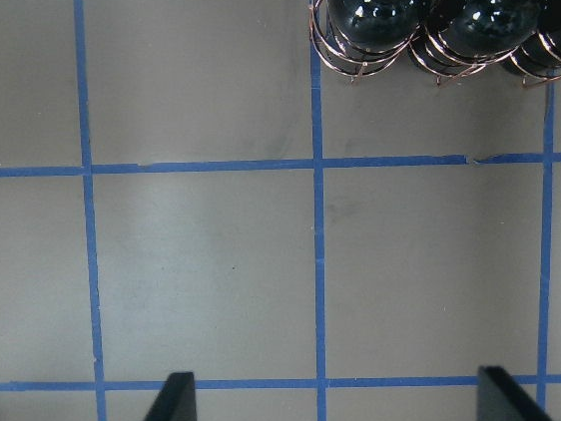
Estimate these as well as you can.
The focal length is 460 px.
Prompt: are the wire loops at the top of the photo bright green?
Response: no, the wire loops are a coppery, reddish-brown color.

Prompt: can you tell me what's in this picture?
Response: it's a view down onto a grayish-tan surface marked with blue lines, with shiny dark rounded objects in coppery wire loops at the top right and two dark gripper tips at the bottom edge.

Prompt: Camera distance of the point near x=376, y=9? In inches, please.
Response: 11.6

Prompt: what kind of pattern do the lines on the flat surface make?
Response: they cross each other to form a grid of large boxes.

